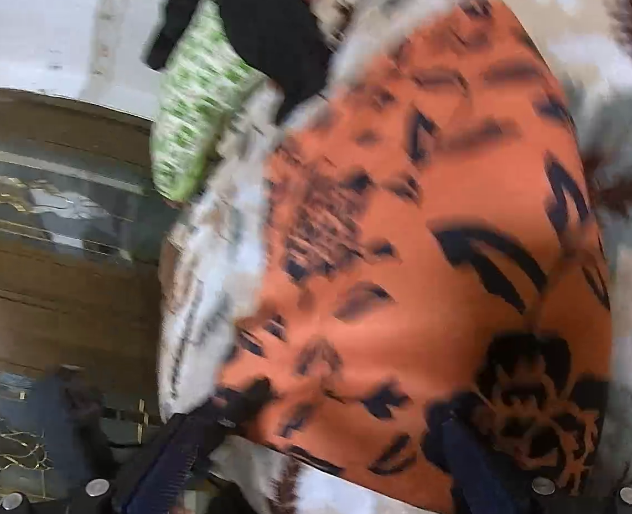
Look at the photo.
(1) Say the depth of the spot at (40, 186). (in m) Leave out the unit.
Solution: 0.885
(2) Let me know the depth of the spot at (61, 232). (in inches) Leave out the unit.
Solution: 36.1
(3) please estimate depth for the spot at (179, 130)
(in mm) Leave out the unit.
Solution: 597
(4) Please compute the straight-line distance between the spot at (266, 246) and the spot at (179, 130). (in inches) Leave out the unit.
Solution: 18.7
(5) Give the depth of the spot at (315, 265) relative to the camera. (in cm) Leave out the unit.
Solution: 19.9
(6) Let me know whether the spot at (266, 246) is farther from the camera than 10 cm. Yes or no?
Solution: yes
